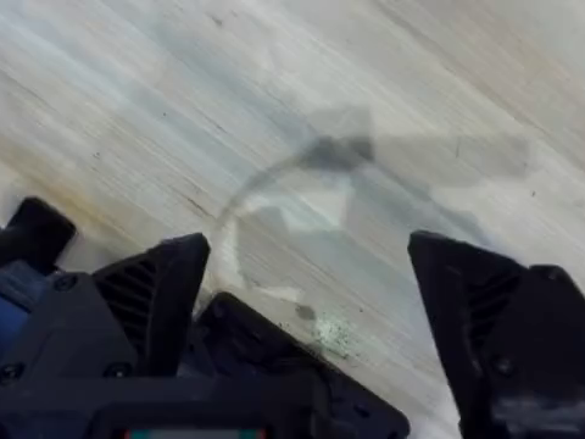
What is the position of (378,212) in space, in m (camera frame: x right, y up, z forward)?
(0.067, 0.005, 0.347)

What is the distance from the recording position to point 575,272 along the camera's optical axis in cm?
34.5

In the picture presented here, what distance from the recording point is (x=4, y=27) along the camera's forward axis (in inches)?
13.41

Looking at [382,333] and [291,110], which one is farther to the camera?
[382,333]

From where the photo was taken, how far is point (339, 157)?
341 millimetres

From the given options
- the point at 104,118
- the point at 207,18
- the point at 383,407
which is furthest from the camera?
the point at 383,407

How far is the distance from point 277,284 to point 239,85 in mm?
160

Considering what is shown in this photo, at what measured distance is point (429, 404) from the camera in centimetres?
37.8

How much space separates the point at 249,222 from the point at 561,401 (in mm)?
277

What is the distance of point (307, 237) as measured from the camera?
0.356 m

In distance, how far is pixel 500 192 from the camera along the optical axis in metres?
0.336

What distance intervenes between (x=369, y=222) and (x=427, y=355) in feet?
0.407

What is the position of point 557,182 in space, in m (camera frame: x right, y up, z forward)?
(0.201, 0.028, 0.331)

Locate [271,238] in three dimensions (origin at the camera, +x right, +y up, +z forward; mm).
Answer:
(-17, -15, 359)

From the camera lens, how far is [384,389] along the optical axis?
37.9 centimetres

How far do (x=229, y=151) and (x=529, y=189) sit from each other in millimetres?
231

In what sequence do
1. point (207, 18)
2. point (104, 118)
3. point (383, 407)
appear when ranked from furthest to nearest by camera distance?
point (383, 407), point (104, 118), point (207, 18)

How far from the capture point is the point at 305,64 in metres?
0.328

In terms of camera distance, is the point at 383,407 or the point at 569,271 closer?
the point at 569,271

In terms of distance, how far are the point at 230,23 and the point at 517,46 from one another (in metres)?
0.208

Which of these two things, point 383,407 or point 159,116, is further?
point 383,407

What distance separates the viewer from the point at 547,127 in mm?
324

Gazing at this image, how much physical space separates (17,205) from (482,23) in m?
0.387
